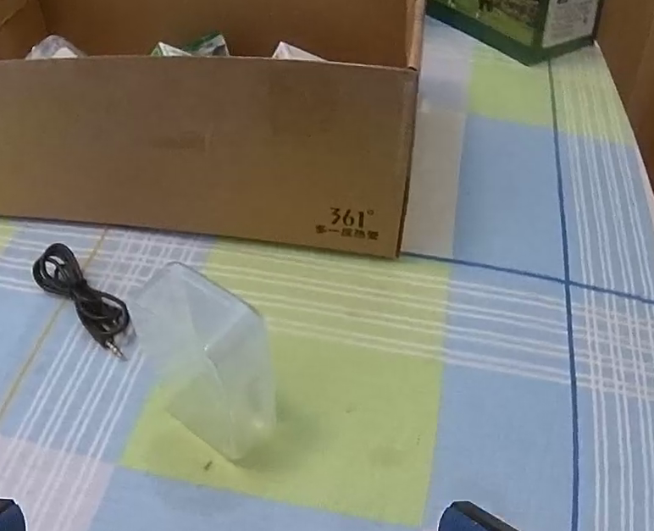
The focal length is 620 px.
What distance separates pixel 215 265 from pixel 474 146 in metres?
0.225

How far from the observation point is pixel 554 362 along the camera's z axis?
340mm

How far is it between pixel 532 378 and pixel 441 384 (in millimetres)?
53

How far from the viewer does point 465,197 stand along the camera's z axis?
43.4 cm

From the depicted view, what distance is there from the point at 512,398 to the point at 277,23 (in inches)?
13.91

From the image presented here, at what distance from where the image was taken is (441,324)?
1.168 feet

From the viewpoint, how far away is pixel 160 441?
0.971ft

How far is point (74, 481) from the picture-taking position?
0.276m

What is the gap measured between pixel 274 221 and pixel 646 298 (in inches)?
9.64

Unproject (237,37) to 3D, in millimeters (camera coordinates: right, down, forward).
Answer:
(-71, -197, 517)

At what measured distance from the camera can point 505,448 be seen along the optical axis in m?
0.301

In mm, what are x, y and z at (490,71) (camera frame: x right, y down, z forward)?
(155, -183, 563)

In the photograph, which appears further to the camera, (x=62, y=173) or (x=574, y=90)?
(x=574, y=90)

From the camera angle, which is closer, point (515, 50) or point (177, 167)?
point (177, 167)

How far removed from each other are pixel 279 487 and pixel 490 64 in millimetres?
452

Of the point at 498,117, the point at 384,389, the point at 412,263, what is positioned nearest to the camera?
the point at 384,389

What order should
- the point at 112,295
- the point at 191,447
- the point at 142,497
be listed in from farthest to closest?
1. the point at 112,295
2. the point at 191,447
3. the point at 142,497

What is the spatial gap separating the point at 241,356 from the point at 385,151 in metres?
0.143

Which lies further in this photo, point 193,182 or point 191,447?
point 193,182

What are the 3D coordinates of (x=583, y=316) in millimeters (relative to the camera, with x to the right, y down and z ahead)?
(157, 27, 364)

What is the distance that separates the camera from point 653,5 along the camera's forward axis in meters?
0.658

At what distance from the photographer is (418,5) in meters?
0.355

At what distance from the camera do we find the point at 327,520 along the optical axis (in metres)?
0.271
